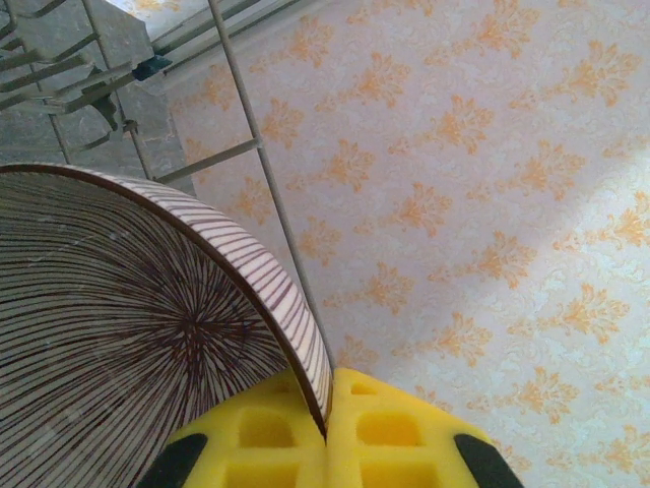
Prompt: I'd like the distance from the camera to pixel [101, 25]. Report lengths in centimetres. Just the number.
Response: 37

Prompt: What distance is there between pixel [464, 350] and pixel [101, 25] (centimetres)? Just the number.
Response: 48

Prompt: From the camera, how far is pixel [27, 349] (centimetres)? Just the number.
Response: 12

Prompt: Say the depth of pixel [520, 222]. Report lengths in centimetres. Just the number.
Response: 39

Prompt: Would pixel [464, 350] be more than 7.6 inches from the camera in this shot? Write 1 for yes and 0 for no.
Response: 1

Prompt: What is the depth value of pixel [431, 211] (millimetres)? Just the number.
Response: 416

